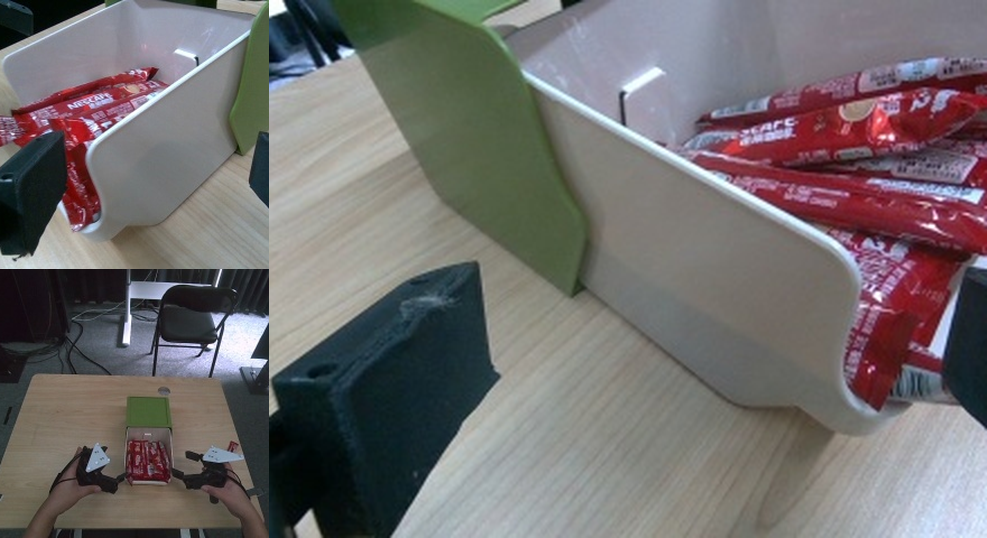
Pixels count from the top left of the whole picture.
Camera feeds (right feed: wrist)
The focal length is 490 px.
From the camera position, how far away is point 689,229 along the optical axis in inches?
5.04

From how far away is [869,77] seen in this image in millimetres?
183

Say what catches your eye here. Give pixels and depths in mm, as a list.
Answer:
- box (700,245): 129 mm
- sachets (877,168): 170 mm

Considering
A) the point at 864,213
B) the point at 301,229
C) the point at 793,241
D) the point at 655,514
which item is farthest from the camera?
the point at 301,229

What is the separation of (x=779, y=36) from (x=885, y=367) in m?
0.163

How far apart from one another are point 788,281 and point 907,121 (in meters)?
0.096

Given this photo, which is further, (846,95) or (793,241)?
(846,95)

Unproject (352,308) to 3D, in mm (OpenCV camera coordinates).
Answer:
(-136, 20, 254)

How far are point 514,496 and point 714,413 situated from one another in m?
0.081

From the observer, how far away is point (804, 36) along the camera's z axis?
0.678 ft

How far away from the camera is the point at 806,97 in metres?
0.204

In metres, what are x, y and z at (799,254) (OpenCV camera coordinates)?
(0.037, -0.003, 0.102)

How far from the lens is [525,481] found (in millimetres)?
187

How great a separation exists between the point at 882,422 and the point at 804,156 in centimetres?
10.3

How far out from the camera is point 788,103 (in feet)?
0.686

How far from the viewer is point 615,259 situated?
18.0 cm

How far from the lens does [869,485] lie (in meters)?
0.164

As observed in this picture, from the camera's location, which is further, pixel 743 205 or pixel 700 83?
pixel 700 83
